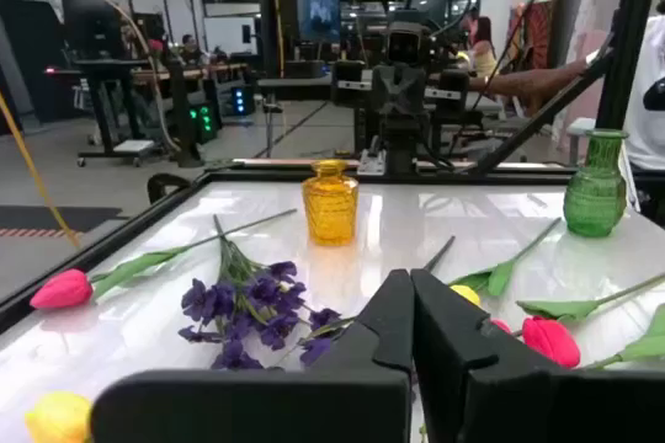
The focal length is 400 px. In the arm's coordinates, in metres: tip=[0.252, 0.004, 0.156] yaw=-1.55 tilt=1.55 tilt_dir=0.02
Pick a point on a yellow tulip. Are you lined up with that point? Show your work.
Yellow tulip: at (58, 417)
Going straight down, the gripper lands: below the image
Error right in the image: about -0.197 m
Error up in the image: about 0.080 m
Image right, in the arm's axes = (cos(yaw), sin(yaw)) = (cos(-1.55), sin(-1.55)) = (0.021, -1.000)
Image up, in the arm's axes = (-sin(yaw), cos(yaw)) = (1.000, 0.021)
Move = error right * image right + error up * image up = -0.197 * (0.021, -1.000) + 0.080 * (1.000, 0.021) = (0.076, 0.199) m
New position = tip + move = (0.252, 0.004) + (0.076, 0.199) = (0.328, 0.203) m
Distance to move = sqrt(0.076^2 + 0.199^2) = 0.213 m
Lined up (within 0.02 m)? 0.213 >= 0.02, so no
